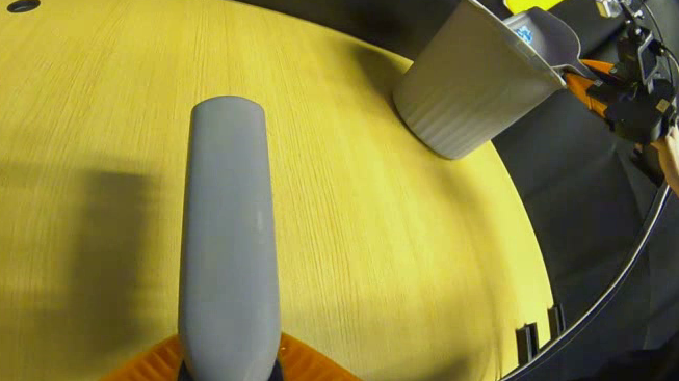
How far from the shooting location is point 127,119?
259 mm

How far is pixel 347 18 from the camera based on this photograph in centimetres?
57.9

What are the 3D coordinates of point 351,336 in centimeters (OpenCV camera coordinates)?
(2.0, 15.0, 28.0)

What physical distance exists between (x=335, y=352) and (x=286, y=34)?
52.1 cm

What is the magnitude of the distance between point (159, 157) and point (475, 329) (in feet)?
1.457

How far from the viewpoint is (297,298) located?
0.270 m

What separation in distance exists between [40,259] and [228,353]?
183mm

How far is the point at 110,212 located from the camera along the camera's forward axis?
0.691 ft

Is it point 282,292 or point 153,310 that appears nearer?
point 153,310

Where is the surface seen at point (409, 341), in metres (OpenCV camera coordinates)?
(0.085, 0.174, 0.315)

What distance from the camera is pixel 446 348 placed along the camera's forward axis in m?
0.340

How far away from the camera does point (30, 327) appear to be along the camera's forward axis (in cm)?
13.2

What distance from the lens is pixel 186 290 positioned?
0.340 feet

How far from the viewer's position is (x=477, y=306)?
0.410 m

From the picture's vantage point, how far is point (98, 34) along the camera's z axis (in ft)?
0.946

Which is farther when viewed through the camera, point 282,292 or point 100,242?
point 282,292

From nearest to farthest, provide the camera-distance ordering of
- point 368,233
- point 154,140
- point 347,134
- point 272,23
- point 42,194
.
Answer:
point 42,194
point 154,140
point 368,233
point 347,134
point 272,23

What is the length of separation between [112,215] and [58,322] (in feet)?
0.347

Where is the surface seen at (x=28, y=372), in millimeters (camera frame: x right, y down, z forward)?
(-187, 146, 114)

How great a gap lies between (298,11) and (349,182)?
0.410 m

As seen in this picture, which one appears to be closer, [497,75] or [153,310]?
[153,310]

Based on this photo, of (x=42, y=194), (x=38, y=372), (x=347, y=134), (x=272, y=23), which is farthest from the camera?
(x=272, y=23)

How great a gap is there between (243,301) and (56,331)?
16.7cm
